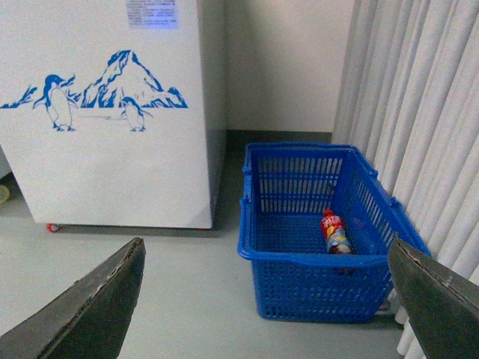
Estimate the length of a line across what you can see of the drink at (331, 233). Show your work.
Real span ≈ 6.1 cm
Edge pixels: (324, 236), (344, 229)
Apparent span = √((344 − 324)² + (236 − 229)²) = 21 px
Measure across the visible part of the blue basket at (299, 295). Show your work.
Real span ≈ 34.1 cm
Edge pixels: (239, 229), (420, 237)
Apparent span = √((420 − 239)² + (237 − 229)²) = 181 px
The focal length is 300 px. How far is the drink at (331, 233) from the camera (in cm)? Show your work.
Distance from the camera = focal length × real span ÷ apparent span = 300 × 6.1 ÷ 21 = 87.1 cm
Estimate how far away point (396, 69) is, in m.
0.66
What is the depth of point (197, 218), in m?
0.87
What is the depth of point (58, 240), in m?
0.89
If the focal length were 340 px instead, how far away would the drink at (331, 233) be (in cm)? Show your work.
Distance from the camera = focal length × real span ÷ apparent span = 340 × 6.1 ÷ 21 = 98.8 cm
